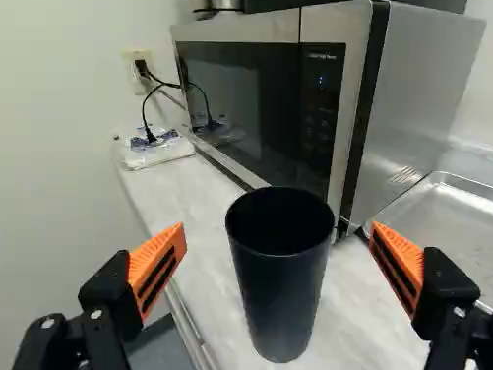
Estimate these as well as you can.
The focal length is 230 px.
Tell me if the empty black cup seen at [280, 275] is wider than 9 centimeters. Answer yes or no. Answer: no
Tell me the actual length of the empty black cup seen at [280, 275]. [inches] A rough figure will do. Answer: 7
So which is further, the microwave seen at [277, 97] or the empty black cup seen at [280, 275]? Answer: microwave
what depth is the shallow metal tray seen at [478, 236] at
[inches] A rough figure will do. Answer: 16
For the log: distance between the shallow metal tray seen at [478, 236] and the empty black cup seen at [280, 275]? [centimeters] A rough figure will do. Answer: 42
